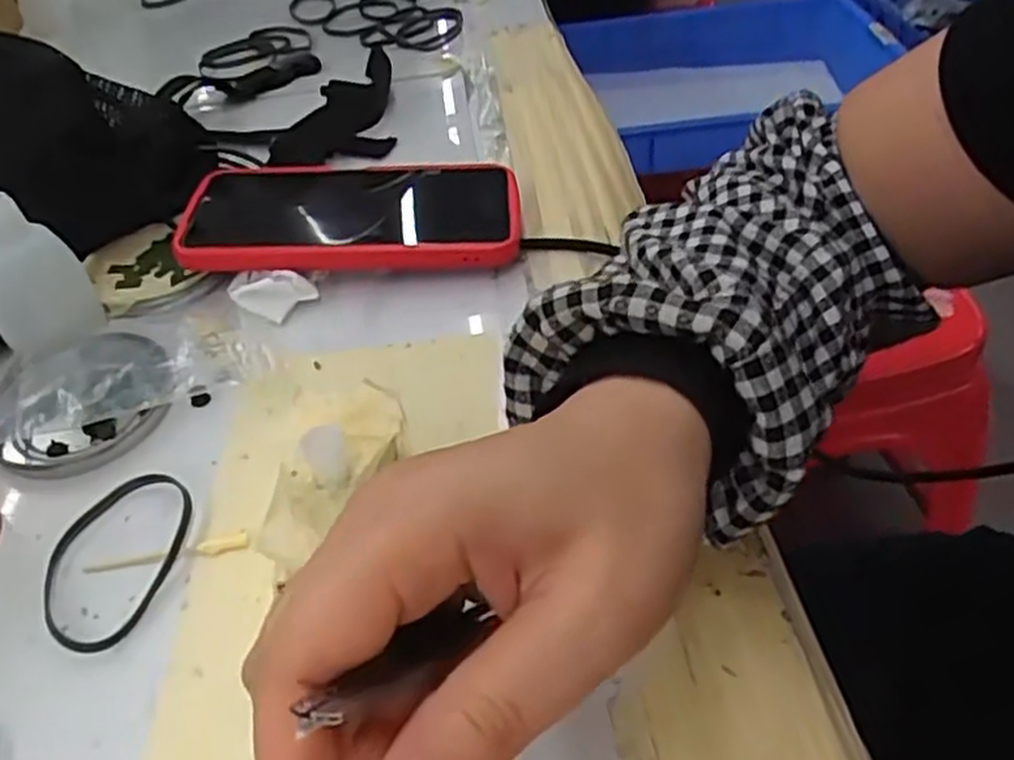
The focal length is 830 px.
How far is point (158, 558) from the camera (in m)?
0.294
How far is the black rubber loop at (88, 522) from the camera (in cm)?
29.8
